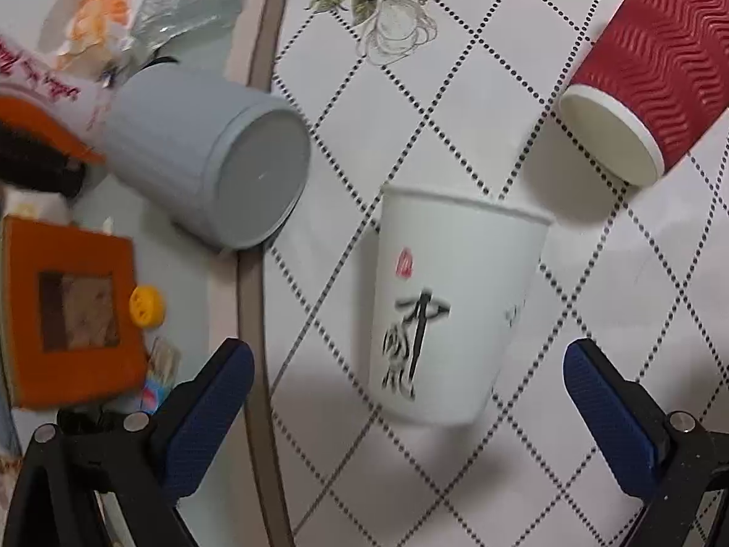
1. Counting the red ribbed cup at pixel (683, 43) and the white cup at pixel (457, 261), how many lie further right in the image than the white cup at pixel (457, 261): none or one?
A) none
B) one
B)
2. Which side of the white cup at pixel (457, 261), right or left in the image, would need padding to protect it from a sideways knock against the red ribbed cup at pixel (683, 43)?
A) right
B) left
A)
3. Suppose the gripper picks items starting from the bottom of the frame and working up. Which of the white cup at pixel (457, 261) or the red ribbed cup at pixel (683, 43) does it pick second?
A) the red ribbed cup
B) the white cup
A)
